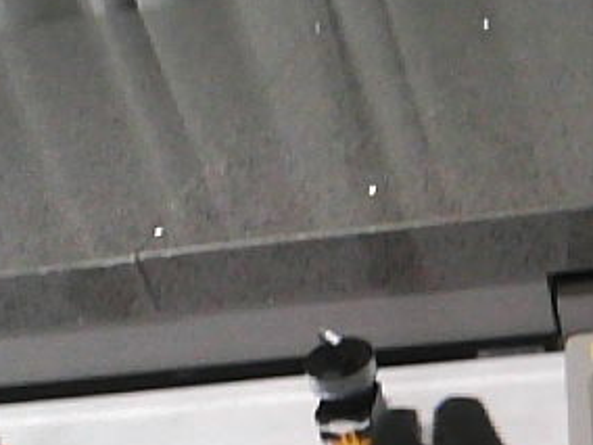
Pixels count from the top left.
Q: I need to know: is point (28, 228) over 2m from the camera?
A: no
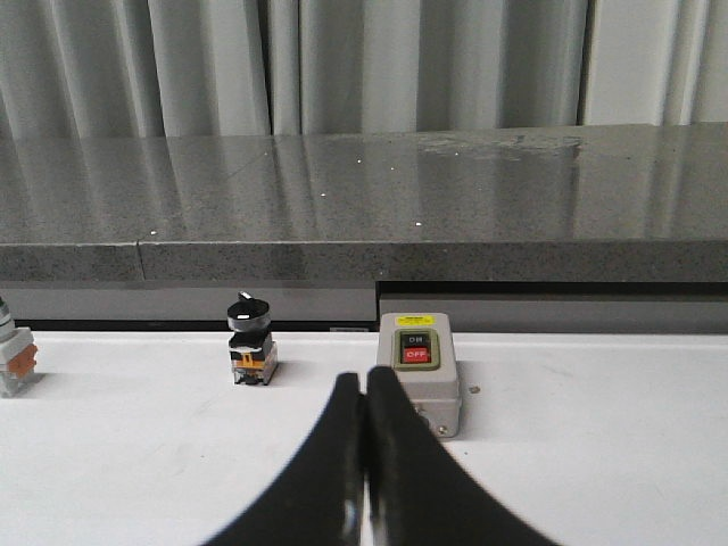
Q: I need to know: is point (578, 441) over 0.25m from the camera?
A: yes
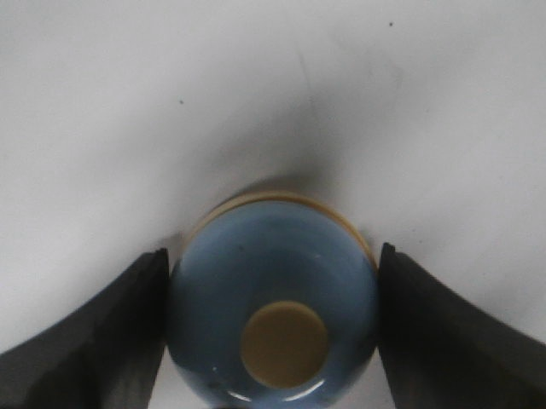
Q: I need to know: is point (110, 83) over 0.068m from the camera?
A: yes
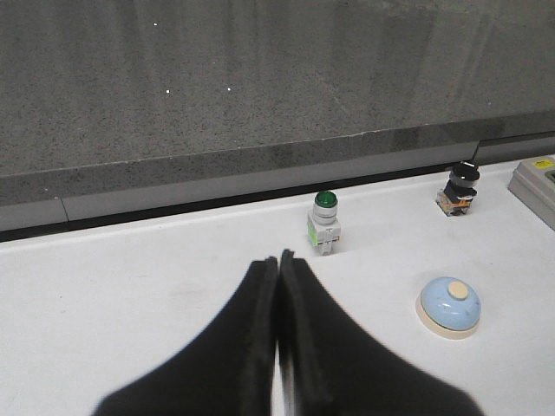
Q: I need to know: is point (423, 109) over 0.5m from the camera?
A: yes
